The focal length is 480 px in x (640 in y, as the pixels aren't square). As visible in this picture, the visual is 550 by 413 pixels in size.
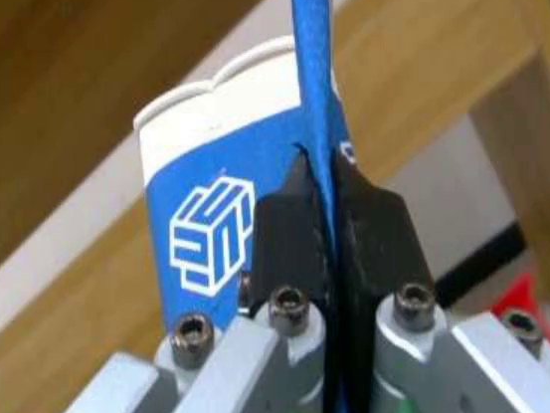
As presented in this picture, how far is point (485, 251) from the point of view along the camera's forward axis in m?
0.921

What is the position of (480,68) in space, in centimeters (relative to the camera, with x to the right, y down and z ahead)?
(12.0, -6.1, 27.9)

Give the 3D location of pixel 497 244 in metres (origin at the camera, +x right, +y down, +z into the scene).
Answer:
(0.424, 0.053, 0.918)

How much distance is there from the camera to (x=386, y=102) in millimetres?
287

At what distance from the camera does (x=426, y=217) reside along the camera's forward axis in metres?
0.913

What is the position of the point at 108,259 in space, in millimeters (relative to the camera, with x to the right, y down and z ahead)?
(-117, 27, 338)

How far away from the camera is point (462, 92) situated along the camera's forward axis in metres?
0.283

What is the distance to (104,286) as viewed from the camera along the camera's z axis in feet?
1.126

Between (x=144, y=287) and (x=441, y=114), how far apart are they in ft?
0.702

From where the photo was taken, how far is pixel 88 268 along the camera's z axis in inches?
13.44

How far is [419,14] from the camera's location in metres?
0.277

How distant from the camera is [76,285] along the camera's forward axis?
1.131ft

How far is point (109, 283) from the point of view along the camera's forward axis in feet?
1.122
